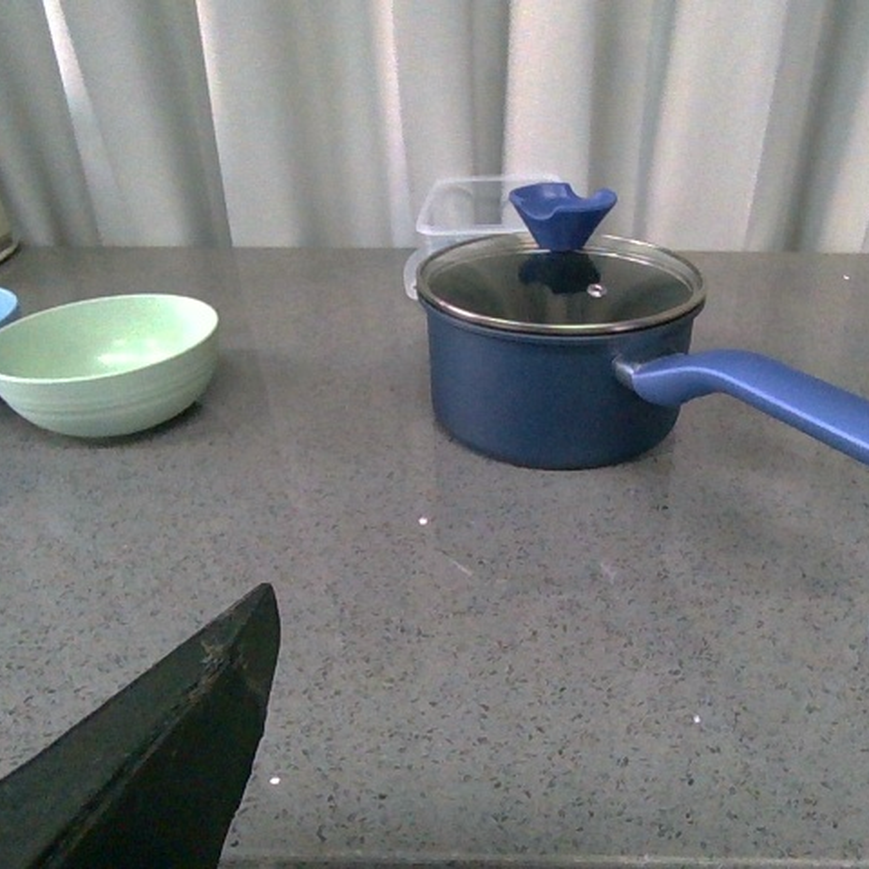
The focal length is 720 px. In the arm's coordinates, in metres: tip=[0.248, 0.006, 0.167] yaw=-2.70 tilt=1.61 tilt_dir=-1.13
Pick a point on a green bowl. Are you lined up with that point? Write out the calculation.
Green bowl: pixel (145, 372)
Where the gripper would land if lowered straight down: below the picture
Gap right in the picture: about -0.212 m
Gap up in the picture: about 0.297 m
Picture right, in the arm's axes = (cos(yaw), sin(yaw)) = (cos(-2.70), sin(-2.70)) = (-0.904, -0.427)
Picture up, in the arm's axes = (-sin(yaw), cos(yaw)) = (0.427, -0.904)
Move = gap right * picture right + gap up * picture up = -0.212 * (-0.904, -0.427) + 0.297 * (0.427, -0.904) = (0.318, -0.178) m
Goal = tip + move = (0.248, 0.006) + (0.318, -0.178) = (0.566, -0.172) m
Length of the move = sqrt(0.318^2 + (-0.178)^2) = 0.364 m
Lined up (within 0.02 m)? 0.364 >= 0.02, so no
